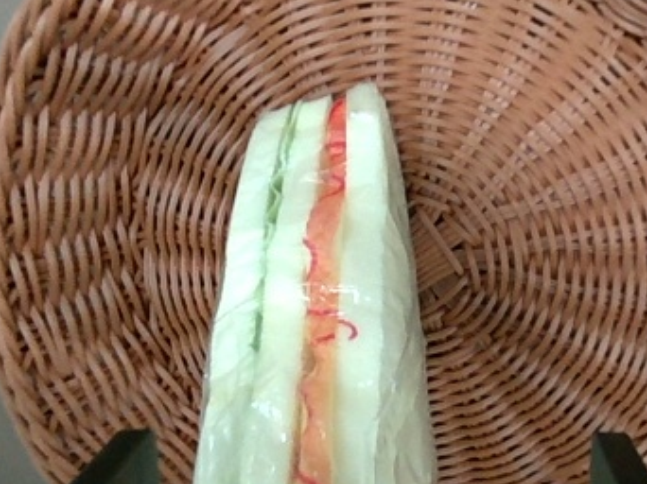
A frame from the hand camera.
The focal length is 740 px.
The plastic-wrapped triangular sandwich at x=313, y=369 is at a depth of 0.195 m.
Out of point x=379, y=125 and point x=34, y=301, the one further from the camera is point x=34, y=301.
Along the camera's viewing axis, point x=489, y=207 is 0.257 m out.
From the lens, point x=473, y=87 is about 0.250 m away.
